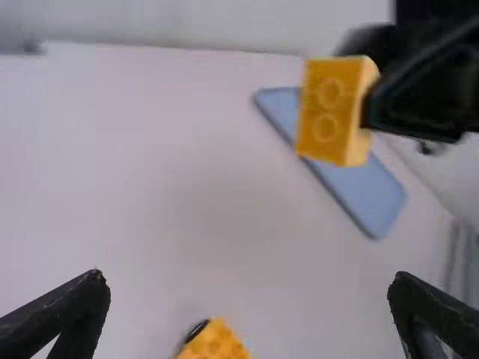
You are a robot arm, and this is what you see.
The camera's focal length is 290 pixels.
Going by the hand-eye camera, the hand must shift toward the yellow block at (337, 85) up.
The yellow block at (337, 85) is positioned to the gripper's right.
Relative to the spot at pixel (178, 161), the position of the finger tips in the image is lower.
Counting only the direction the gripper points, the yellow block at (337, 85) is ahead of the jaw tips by 6.3 cm.
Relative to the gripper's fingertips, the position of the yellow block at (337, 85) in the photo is higher.
